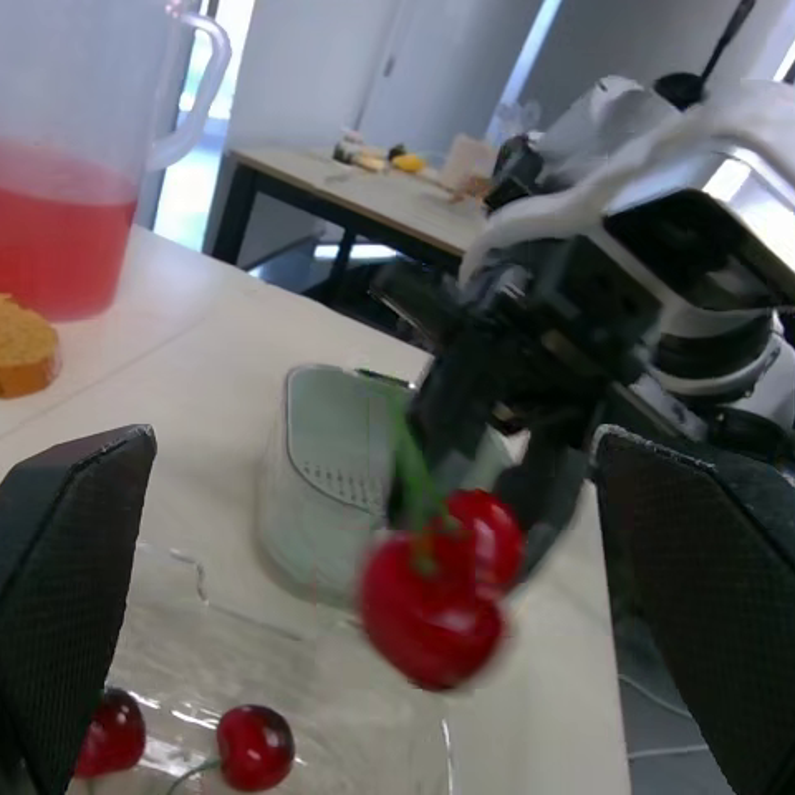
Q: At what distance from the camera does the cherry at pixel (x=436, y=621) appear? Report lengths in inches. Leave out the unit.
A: 5.0
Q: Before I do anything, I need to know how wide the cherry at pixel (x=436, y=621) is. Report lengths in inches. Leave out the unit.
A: 1.1
